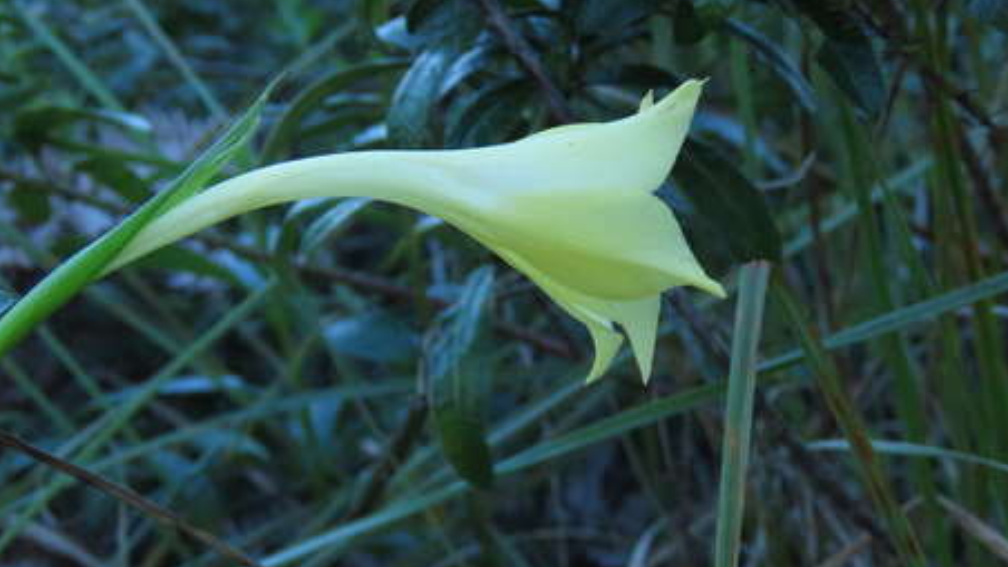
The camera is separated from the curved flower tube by 25.1 centimeters.
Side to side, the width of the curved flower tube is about 3.2 centimeters.
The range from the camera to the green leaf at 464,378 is 36.9 centimeters.
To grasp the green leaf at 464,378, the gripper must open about 1.1 centimeters.
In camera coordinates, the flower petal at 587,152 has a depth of 25.2 centimeters.
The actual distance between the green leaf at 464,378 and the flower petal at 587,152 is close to 12.4 centimeters.
